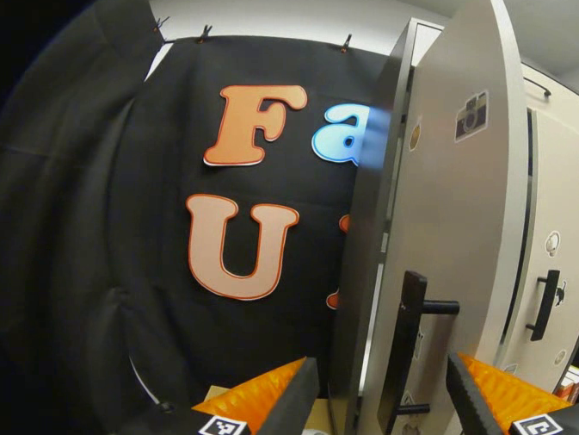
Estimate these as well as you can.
- Which object lies further away from the lens, point (239, 311) or point (369, 324)?
- point (239, 311)
- How far from the camera would you say point (359, 115) is? Use centimetres. Round it.
- approx. 68 centimetres
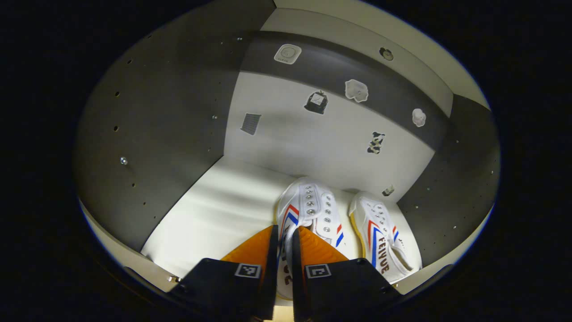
- Which object lies further away from the lens, point (294, 120) or the cabinet shelf at (214, 210)?
- point (294, 120)
- How far from the camera would you say point (294, 250) is? Use centimetres. Round it.
- approx. 9 centimetres
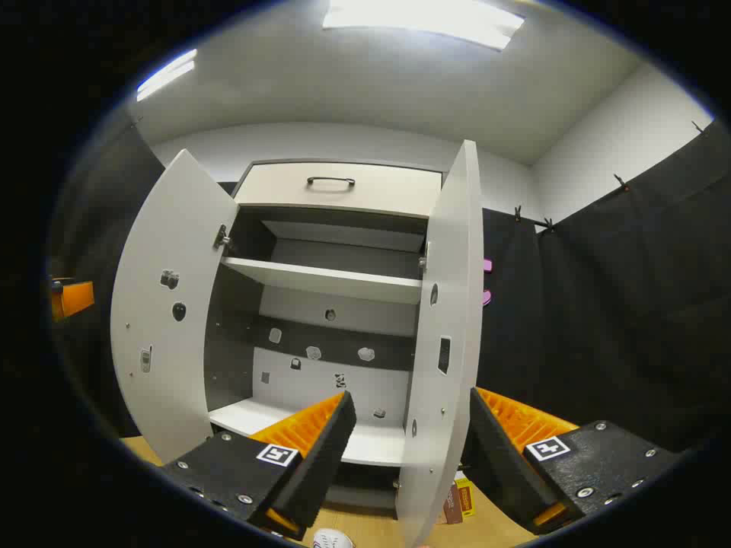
- Which object lies further away from the lens, point (428, 202) or point (538, 119)?
- point (538, 119)
- How far from the camera would you say the tall white two-door shoe cabinet at (333, 186) is? Use centimetres. Round it.
- approx. 54 centimetres
